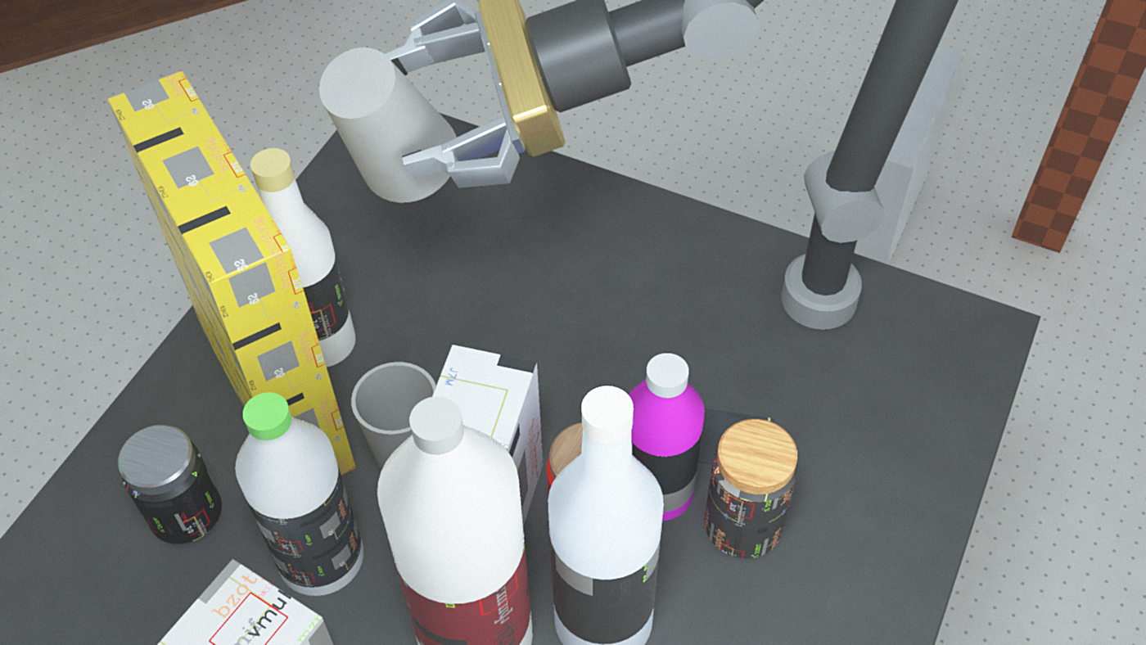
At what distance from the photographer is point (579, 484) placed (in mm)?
798

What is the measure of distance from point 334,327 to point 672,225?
0.34 m

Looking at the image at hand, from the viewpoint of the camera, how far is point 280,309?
0.88 metres

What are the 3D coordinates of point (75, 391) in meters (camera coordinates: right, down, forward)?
(-0.883, 0.123, 2.254)

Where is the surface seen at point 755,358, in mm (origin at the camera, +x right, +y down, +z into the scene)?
(163, 32, 1131)

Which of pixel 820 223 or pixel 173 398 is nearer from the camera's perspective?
pixel 820 223

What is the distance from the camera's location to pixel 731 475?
0.93m

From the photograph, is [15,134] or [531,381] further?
[15,134]

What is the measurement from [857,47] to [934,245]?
0.57 meters

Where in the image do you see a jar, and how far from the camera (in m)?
(169, 484), 0.957 m

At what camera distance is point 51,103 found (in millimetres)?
2694

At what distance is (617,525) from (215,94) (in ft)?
7.05

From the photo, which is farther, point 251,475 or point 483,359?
point 483,359

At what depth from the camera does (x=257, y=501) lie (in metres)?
0.89

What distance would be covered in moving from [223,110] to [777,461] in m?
2.03

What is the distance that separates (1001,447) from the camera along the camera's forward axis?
2163 millimetres

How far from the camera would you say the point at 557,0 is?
9.434 feet

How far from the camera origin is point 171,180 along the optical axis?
0.88 m
